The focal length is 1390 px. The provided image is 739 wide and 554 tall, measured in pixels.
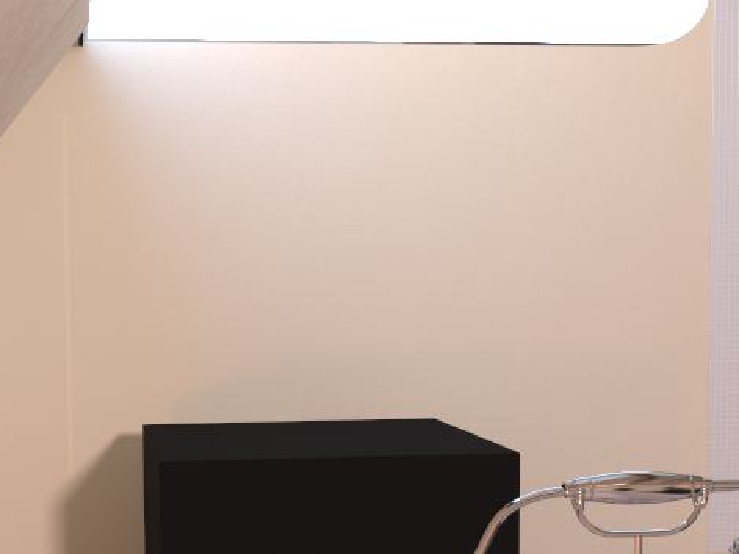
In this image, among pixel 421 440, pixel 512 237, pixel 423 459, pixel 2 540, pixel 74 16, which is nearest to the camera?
pixel 74 16

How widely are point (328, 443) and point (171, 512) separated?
19.8 inches

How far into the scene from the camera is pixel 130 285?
4.28 metres

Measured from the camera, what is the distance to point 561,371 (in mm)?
4569

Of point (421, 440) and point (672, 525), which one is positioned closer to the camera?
point (421, 440)

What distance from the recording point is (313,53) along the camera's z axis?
4.41 m

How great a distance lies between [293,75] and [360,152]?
0.32 meters

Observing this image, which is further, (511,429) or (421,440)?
(511,429)

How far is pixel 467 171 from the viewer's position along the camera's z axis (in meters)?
4.50

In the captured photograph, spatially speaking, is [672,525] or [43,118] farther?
[672,525]

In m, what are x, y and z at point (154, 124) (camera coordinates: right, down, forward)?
(-0.67, -0.47, 4.30)

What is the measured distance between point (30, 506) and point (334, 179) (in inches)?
55.3

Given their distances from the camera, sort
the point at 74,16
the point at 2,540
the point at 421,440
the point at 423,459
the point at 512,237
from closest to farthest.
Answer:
the point at 74,16, the point at 423,459, the point at 421,440, the point at 2,540, the point at 512,237

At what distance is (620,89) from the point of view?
4612mm

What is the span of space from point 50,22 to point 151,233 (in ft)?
9.11

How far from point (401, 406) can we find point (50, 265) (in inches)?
47.2

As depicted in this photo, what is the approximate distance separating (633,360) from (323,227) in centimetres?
111

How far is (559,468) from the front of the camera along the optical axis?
4580 mm

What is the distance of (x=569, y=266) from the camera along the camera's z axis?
4.57 m

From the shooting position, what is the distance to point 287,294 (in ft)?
14.4

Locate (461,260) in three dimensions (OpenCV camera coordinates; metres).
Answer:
(0.29, -0.05, 4.50)

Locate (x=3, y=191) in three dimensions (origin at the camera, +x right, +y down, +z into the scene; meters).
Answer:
(-1.12, -0.26, 4.20)

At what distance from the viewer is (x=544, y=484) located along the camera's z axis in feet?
15.0
